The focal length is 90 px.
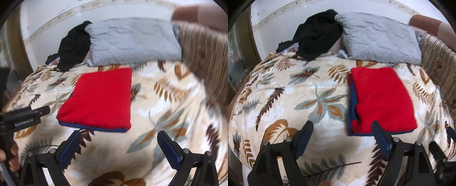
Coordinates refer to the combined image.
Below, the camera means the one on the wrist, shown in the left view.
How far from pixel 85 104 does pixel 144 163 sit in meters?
0.196

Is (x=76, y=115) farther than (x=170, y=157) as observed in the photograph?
Yes

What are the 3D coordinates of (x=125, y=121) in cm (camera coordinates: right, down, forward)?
(2.5, 6.1, 19.5)

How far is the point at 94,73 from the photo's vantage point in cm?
35.5

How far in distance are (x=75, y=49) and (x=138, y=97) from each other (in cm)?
55.0

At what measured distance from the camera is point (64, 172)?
124 millimetres

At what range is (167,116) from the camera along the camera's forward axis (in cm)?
21.4

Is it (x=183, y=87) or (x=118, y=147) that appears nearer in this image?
(x=118, y=147)

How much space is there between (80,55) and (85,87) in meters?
0.430

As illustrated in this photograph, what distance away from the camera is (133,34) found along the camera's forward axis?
0.451m

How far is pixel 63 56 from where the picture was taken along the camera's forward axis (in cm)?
58.0

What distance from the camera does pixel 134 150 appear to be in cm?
15.9

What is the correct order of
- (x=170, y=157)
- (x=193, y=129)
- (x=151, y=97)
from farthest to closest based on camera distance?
(x=151, y=97), (x=193, y=129), (x=170, y=157)

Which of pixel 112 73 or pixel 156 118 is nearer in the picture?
pixel 156 118

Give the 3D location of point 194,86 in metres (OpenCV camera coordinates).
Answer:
(0.324, -0.037, 0.270)

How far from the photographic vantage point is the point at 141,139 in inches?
6.90

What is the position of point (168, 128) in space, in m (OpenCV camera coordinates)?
(0.129, 0.081, 0.180)

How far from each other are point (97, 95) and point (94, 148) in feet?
0.460

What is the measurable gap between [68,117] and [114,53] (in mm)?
375

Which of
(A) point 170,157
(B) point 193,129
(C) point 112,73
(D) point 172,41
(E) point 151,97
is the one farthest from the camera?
(D) point 172,41

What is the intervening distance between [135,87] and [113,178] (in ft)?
0.954

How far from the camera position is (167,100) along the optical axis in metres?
0.263

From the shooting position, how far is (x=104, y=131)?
205 millimetres
